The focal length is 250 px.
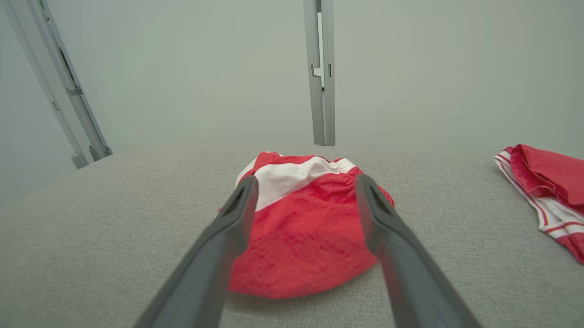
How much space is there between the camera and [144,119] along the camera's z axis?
3.410 feet

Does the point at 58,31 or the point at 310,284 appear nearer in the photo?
the point at 310,284

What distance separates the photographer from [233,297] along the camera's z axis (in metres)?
0.23

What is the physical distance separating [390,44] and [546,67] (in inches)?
15.31

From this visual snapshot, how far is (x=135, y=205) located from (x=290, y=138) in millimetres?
568

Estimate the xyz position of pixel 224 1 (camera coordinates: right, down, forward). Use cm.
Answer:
(-20.1, -48.8, 73.9)

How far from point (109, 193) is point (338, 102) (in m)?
0.62

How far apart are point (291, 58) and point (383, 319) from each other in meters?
0.72

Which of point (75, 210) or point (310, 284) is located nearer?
point (310, 284)

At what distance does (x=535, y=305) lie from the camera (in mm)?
189

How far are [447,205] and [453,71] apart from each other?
1.676 feet

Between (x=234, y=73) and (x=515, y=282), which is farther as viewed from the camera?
(x=234, y=73)

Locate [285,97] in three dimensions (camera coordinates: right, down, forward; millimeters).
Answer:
(-20, -222, 821)

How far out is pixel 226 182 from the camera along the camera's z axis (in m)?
0.41

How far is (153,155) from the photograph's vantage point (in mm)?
580

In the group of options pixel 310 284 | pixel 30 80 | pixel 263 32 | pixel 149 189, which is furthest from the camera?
pixel 30 80

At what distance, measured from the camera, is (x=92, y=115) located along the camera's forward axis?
1.11m

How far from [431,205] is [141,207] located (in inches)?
16.02

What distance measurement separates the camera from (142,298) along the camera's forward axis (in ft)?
0.81

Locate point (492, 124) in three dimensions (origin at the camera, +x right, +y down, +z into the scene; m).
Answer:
(0.567, -0.112, 0.673)

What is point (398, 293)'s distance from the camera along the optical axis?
0.216ft

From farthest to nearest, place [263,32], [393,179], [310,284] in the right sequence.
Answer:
[263,32]
[393,179]
[310,284]

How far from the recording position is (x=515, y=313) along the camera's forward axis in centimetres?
18.7
